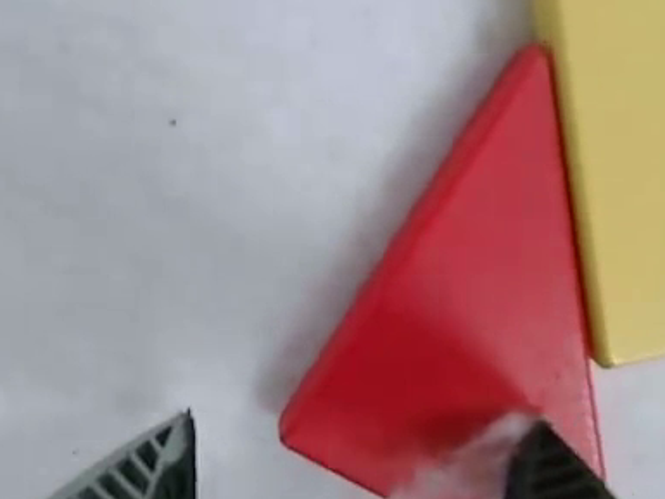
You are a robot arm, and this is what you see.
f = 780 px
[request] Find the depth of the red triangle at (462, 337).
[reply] 114 millimetres
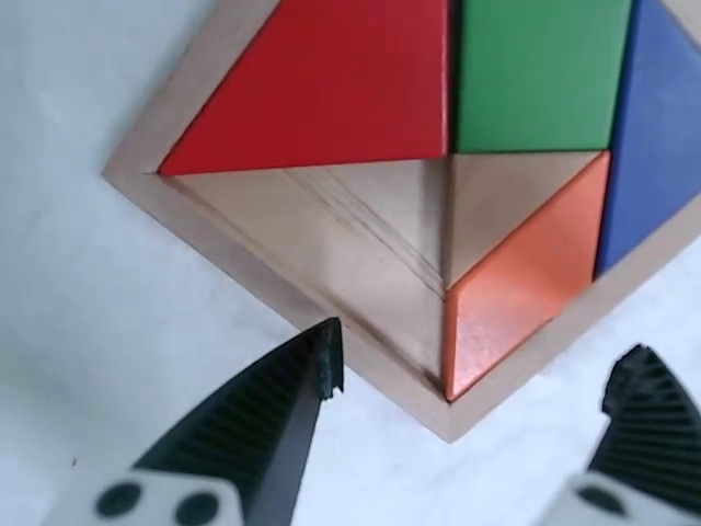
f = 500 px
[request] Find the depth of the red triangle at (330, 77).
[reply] 114 millimetres
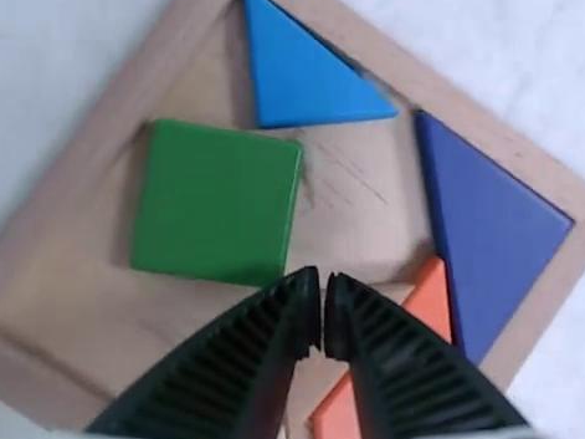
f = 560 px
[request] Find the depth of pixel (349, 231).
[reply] 146 millimetres
